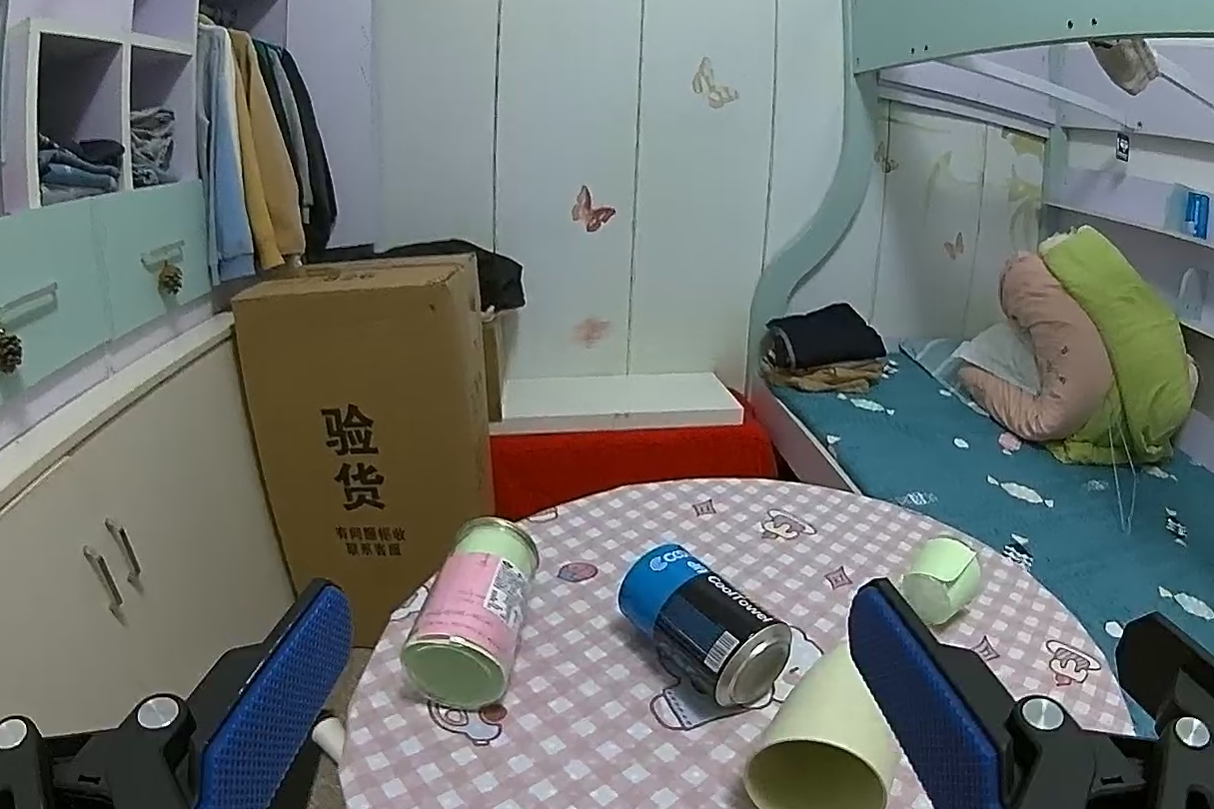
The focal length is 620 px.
**Question:** The cardboard box seen at (361,360) never gets reached by a sideways scan starting at the image centre if the scan goes which way, right or left?
(A) left
(B) right
**Answer:** (B) right

**Question:** Which of the image's two halves, left or right, should you print if you want the part of the cardboard box seen at (361,360) in the print?
(A) right
(B) left
**Answer:** (B) left

**Question:** If the left and right halves of the photo were swapped, would the pale yellow cup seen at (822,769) end up in the right half?
(A) no
(B) yes
**Answer:** (A) no

**Question:** If this image were split down the middle into two tiles, which tile would lack the pale yellow cup, left or right?
(A) right
(B) left
**Answer:** (B) left

